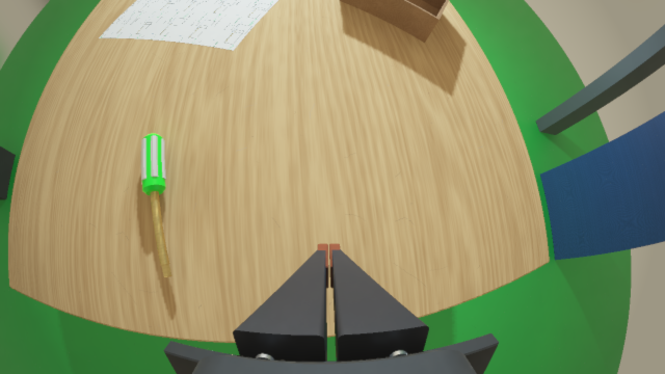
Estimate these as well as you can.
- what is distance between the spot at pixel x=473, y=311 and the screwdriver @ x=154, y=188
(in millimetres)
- 1119 millimetres or so.
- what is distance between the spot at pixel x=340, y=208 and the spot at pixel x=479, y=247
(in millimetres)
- 151 millimetres or so.
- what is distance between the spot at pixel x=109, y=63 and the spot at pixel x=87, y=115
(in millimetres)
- 86 millimetres or so.
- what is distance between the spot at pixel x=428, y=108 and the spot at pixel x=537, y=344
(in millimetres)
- 1566 millimetres or so.
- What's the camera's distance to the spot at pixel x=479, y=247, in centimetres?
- 20.6 centimetres, roughly.
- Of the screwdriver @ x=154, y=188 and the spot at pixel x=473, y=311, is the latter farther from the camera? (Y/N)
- Y
